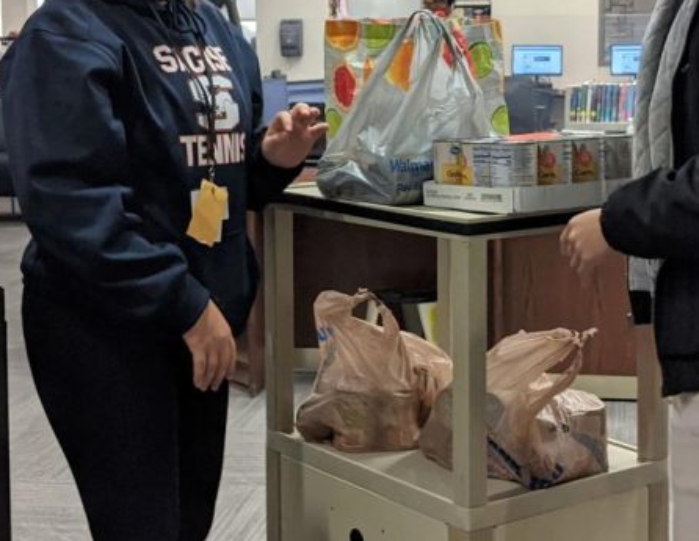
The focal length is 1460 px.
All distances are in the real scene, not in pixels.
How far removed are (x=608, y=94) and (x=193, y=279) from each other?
408 centimetres

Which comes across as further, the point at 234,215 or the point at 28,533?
the point at 28,533

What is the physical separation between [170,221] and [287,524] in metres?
0.55

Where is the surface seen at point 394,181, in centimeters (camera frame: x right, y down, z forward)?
(6, -11, 184)

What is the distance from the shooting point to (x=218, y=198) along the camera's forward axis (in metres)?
1.87

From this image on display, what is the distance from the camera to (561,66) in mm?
13444

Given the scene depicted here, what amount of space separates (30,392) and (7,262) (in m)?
2.68

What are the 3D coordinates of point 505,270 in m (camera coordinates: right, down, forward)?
(0.43, 0.00, 4.07)

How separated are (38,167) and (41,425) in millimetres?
2541

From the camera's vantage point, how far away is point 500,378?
6.36ft

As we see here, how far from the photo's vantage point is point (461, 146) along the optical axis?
1.80 meters

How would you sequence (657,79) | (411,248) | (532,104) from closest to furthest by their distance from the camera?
(657,79) → (411,248) → (532,104)

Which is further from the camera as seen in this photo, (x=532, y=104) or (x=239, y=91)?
(x=532, y=104)

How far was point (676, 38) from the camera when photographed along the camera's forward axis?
155 centimetres

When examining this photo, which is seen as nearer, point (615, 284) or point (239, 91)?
point (239, 91)

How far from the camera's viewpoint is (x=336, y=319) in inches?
82.4

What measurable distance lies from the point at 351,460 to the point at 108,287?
1.52 ft

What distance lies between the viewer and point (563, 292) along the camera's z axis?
4.17 meters

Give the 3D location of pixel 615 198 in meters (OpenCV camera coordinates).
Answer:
(0.28, -0.08, 1.54)

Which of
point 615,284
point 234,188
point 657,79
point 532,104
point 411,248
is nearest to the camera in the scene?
point 657,79

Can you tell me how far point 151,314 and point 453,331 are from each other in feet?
1.21

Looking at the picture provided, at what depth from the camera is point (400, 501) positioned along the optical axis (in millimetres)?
1901

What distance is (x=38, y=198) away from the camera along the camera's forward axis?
5.68 ft
